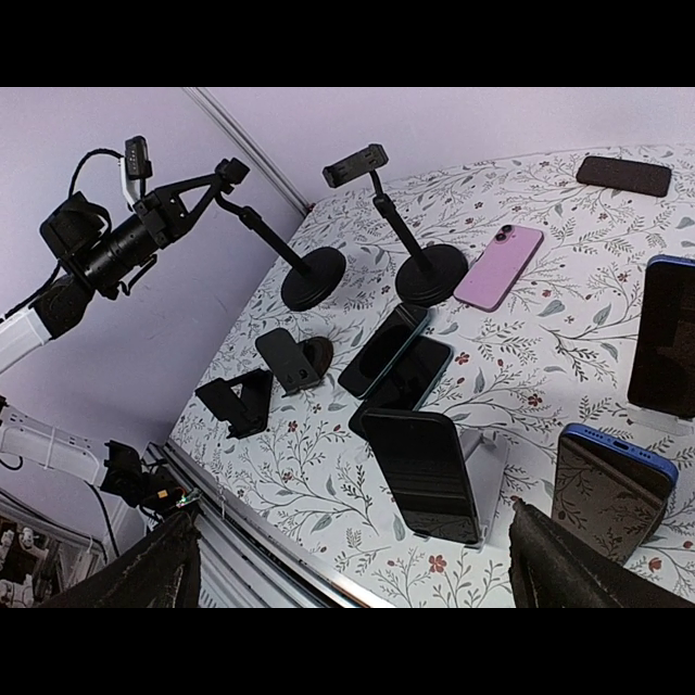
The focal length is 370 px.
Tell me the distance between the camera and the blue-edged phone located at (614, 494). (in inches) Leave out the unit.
6.2
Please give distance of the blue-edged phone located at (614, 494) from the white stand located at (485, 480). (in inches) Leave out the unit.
6.7
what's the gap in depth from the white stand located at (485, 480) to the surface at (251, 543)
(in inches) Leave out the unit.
4.5
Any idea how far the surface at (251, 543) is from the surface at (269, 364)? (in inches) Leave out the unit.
10.2
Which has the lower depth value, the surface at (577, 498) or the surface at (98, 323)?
surface at (577, 498)
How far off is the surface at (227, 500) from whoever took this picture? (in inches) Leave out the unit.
19.9
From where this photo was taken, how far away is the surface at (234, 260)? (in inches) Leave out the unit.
34.7
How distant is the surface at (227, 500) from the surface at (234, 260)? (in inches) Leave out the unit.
23.3
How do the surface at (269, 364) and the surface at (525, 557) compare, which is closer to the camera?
surface at (525, 557)
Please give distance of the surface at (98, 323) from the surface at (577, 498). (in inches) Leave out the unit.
32.8
